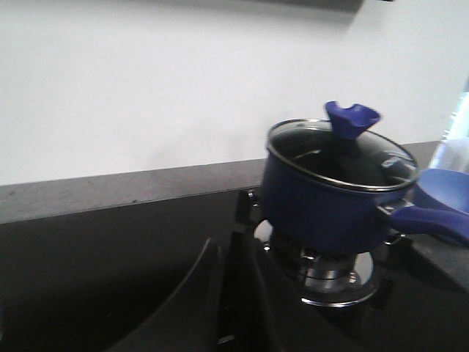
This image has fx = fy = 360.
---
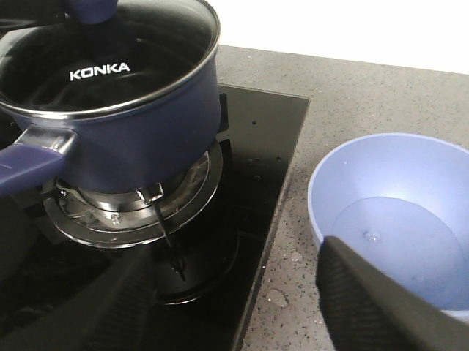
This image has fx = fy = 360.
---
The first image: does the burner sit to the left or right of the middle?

right

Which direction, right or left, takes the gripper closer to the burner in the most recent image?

left

